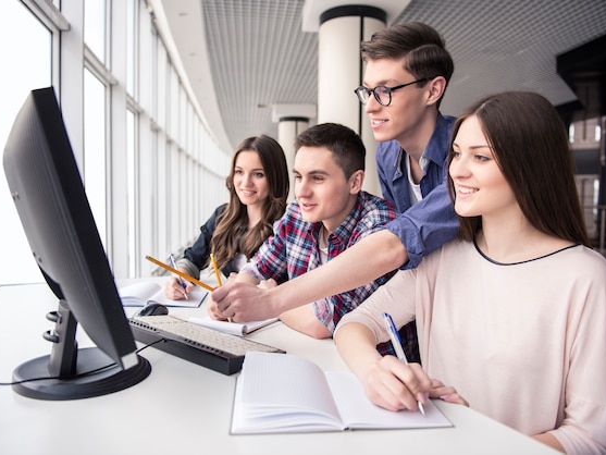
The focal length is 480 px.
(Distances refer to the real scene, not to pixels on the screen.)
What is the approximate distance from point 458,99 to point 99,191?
8.63 metres

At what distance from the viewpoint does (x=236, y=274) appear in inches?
79.1

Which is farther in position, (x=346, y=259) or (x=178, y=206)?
(x=178, y=206)

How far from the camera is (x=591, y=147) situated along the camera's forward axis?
589 inches

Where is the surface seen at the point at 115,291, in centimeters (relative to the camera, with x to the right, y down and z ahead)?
(-26, 9, 66)

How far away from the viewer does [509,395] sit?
110 cm

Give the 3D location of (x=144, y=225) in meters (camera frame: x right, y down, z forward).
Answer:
(-1.65, -0.02, 4.96)

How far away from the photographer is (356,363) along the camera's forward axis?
3.31 ft

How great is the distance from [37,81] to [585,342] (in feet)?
8.72

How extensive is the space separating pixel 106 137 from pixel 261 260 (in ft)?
8.03

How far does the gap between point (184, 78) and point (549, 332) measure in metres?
8.78

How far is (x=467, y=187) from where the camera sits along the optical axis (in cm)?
117

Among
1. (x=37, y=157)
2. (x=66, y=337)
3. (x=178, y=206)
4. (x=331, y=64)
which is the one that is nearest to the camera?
(x=37, y=157)

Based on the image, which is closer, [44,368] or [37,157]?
[37,157]

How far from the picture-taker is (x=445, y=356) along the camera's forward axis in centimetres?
123

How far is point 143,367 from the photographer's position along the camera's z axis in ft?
3.22

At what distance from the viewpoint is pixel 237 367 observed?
39.1 inches

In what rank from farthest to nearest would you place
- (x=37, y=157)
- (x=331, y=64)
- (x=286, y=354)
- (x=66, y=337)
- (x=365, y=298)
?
(x=331, y=64) > (x=365, y=298) > (x=286, y=354) > (x=66, y=337) > (x=37, y=157)

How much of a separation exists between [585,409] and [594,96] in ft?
31.4

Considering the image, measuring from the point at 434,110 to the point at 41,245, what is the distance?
4.69ft

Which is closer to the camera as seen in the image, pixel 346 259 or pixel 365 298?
pixel 346 259

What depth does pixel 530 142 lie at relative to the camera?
1069 millimetres

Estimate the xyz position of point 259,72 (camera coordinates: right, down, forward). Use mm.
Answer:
(-762, -2707, 8411)
